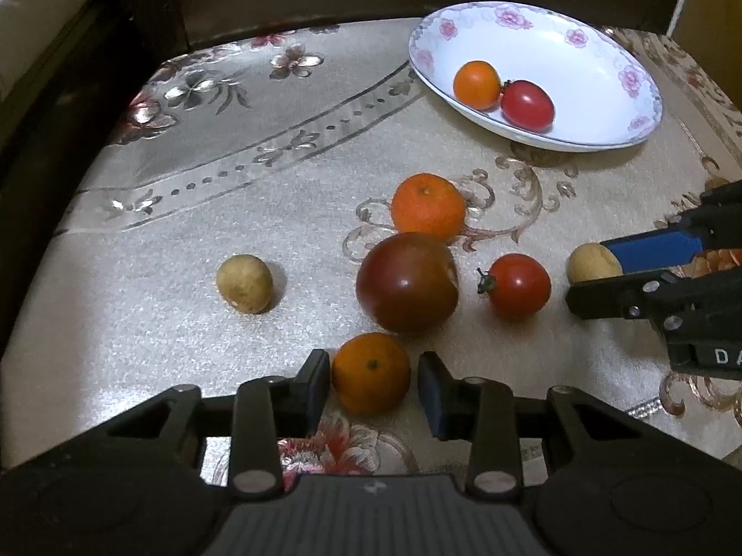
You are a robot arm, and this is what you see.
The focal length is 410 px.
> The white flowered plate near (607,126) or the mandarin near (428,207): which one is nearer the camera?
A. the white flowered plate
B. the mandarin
B. the mandarin
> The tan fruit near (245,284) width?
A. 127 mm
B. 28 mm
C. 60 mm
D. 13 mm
B. 28 mm
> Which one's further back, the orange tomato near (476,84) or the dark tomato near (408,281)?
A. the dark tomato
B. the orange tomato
B. the orange tomato
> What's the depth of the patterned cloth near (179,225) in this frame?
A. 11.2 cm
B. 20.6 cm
B. 20.6 cm
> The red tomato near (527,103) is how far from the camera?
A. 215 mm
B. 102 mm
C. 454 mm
A. 215 mm
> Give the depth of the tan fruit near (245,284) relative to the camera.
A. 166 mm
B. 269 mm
A. 166 mm
